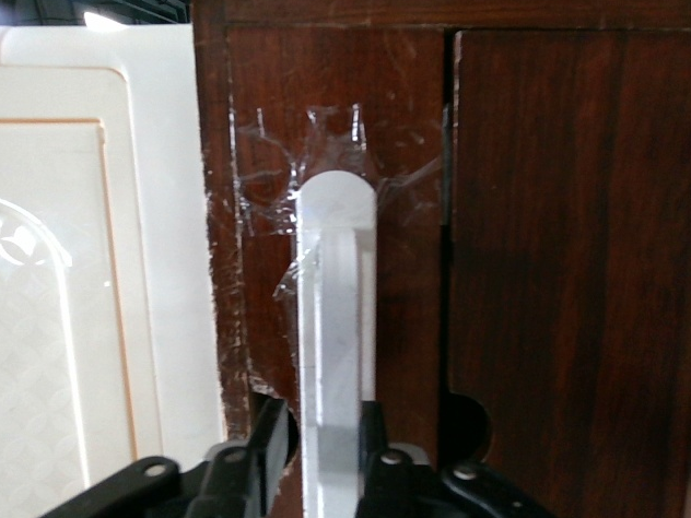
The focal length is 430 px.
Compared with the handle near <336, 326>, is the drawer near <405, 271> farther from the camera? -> yes
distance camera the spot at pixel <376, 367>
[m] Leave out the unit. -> 0.174
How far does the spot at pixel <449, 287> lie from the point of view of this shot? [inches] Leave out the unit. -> 6.7
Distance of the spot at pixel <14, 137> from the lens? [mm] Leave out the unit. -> 165
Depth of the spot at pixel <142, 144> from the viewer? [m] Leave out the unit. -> 0.166
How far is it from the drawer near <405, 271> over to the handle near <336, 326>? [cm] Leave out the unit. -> 4.5
